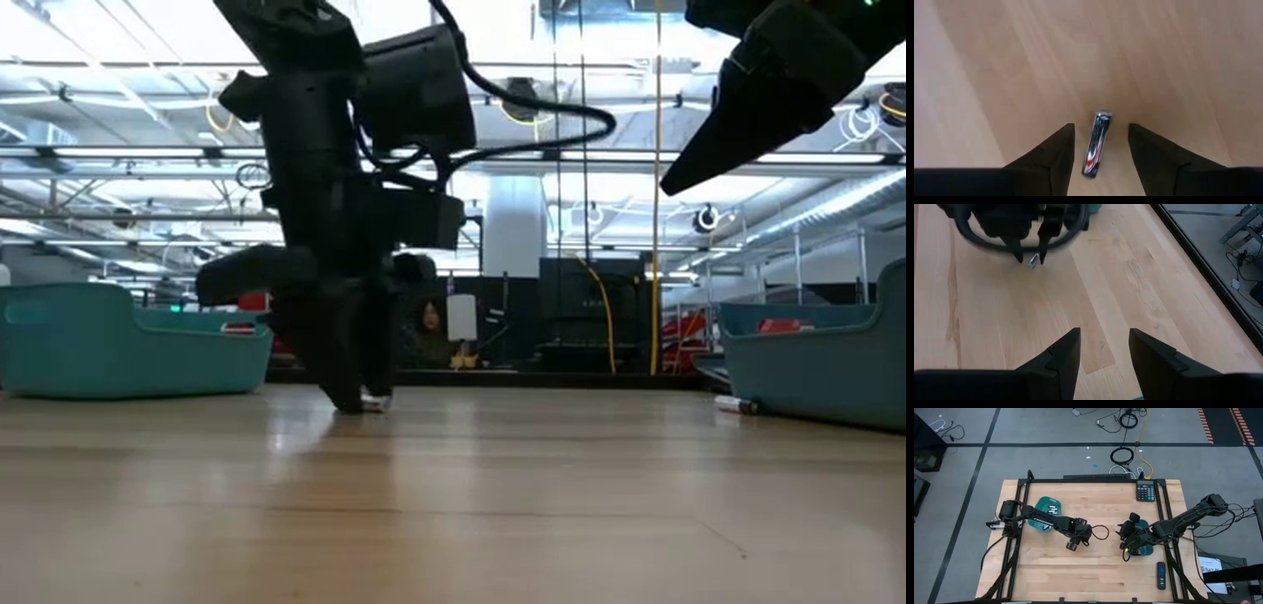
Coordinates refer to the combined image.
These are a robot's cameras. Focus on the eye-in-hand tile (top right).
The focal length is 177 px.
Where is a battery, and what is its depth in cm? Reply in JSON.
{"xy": [1095, 142], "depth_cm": 11.2}
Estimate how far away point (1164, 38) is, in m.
0.099
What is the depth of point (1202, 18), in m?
0.094
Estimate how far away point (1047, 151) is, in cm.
6.7
